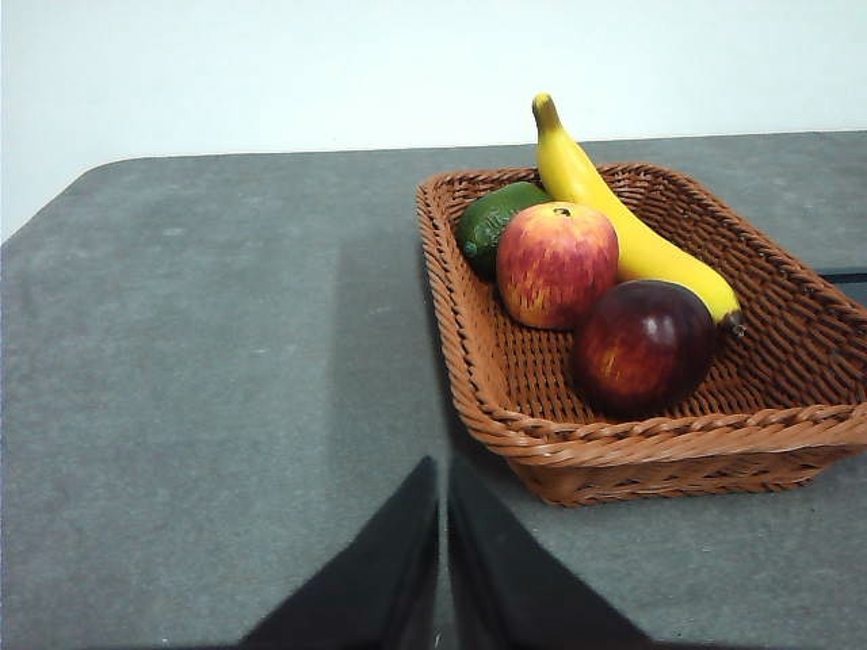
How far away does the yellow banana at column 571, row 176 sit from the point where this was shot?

Close to 411 mm.

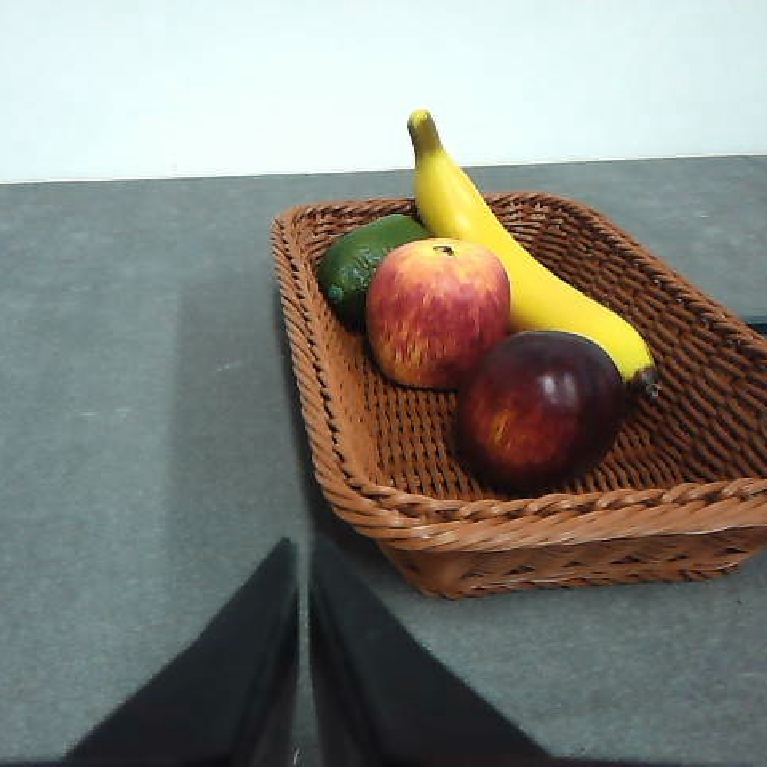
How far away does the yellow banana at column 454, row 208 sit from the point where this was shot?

Close to 411 mm.

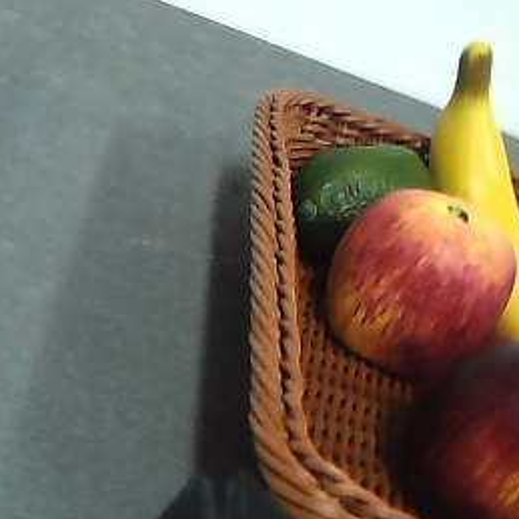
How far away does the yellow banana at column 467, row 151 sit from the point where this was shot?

Close to 425 mm.

